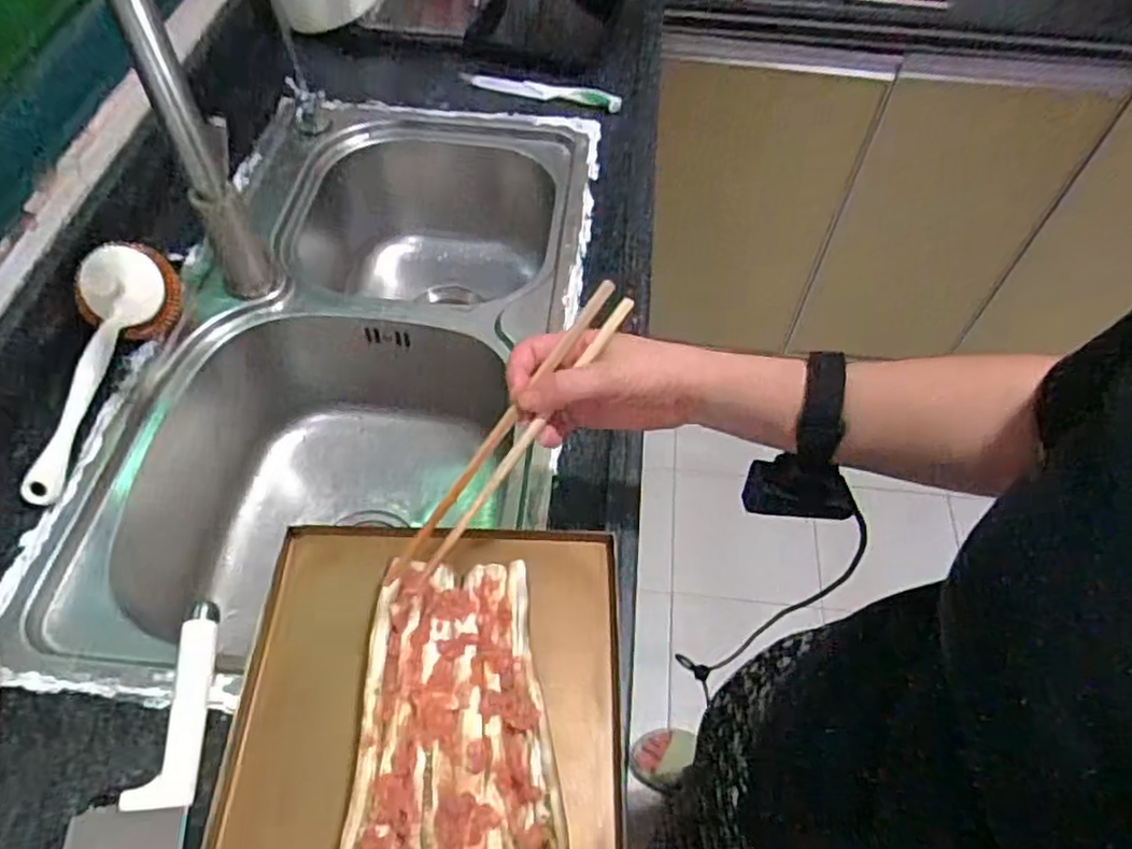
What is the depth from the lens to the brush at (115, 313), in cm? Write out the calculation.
Edges: (117, 243), (46, 508)
Real size across the view ≈ 23.6 cm
Apparent size = √((117 - 46)² + (508 - 243)²) = 274 px
Focal length ≈ 710 px
Distance = focal length · real size / apparent size = 710 · 23.6 / 274 = 61.2 cm
